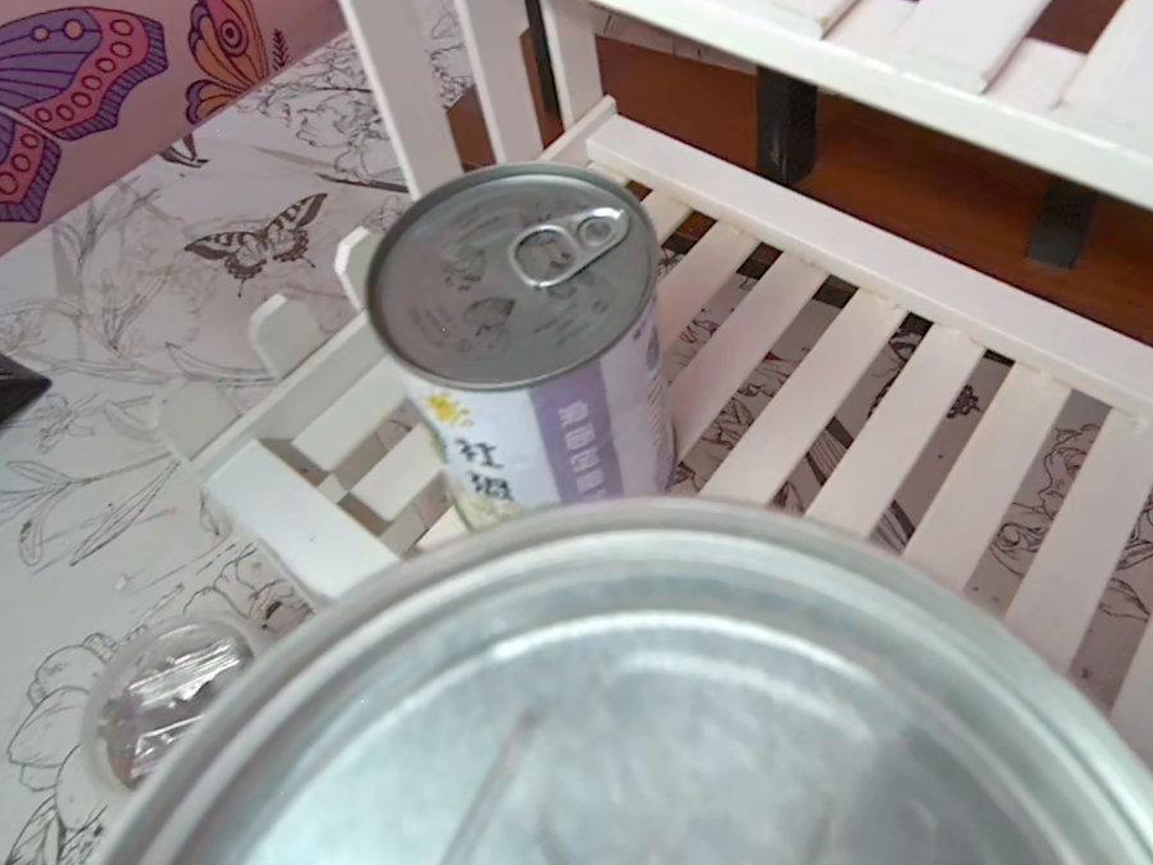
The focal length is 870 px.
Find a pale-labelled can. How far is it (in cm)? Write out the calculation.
Pixel: (513, 272)
Edges: (400, 363), (653, 316)
Size in the image = √((653 − 400)² + (363 − 316)²) = 257 px
Physical size ≈ 6.1 cm
Depth = focal length × physical size ÷ size in the image = 870 × 6.1 ÷ 257 = 20.6 cm
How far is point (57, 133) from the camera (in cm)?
63.2
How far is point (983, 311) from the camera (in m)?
0.296
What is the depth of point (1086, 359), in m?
0.283
